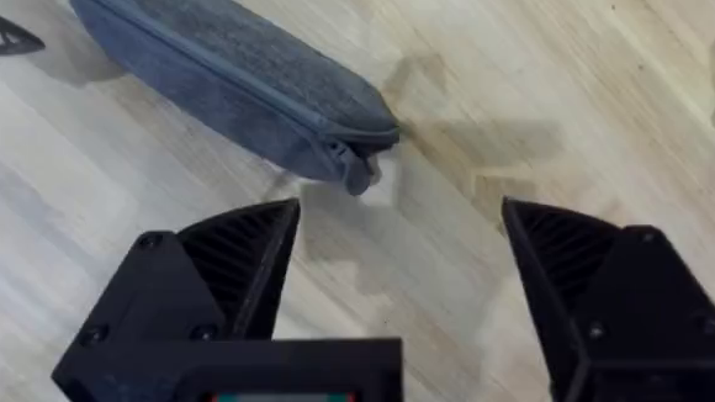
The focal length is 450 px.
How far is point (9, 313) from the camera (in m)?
0.353
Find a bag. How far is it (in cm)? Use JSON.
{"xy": [234, 69], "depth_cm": 25.9}
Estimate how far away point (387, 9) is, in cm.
35.0
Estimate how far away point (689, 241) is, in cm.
38.8
